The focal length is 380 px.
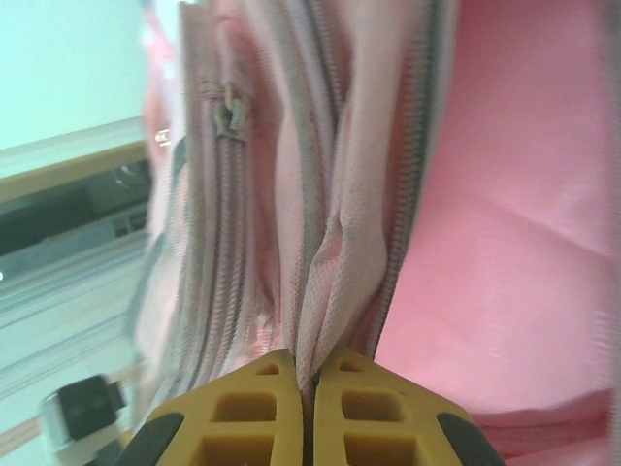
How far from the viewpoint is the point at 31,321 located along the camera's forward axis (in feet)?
2.262

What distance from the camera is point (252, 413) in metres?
0.073

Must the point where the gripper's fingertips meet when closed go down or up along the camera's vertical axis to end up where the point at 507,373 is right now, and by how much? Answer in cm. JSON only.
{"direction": "down", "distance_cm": 3.2}

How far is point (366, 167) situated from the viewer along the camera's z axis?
8.1 centimetres

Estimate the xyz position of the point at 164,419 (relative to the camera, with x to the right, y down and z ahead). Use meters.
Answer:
(-0.024, 0.031, 0.061)

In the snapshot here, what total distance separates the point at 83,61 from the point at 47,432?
38.0 centimetres

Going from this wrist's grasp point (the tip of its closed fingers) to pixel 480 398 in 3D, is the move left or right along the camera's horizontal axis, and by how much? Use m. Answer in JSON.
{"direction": "right", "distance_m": 0.085}

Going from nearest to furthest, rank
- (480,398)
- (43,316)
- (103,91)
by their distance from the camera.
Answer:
(480,398), (103,91), (43,316)

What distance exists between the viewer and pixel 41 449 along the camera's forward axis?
0.631 m

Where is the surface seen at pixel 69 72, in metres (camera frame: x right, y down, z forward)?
(-0.278, -0.183, 0.429)

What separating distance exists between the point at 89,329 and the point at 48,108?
1.435ft

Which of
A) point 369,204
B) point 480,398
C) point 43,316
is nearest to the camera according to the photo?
point 369,204

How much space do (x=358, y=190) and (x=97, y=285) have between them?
2.639ft

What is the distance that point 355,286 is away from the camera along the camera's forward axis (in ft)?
0.276

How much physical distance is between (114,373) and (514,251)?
75.3cm

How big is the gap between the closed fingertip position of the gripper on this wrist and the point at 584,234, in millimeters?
121

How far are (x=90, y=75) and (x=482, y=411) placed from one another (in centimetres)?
51.8

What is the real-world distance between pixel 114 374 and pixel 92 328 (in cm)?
9.7

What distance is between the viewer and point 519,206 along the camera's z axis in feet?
0.521

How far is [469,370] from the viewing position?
194mm

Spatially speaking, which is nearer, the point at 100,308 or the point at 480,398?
the point at 480,398

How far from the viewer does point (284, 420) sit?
61mm

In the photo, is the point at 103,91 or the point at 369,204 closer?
the point at 369,204

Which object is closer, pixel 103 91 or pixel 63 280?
pixel 103 91

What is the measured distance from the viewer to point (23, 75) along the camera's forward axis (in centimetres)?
40.2

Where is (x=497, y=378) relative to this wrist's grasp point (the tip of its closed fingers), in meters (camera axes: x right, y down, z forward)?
(0.090, 0.036, 0.091)

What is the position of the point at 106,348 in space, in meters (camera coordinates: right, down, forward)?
(-0.392, 0.221, 0.715)
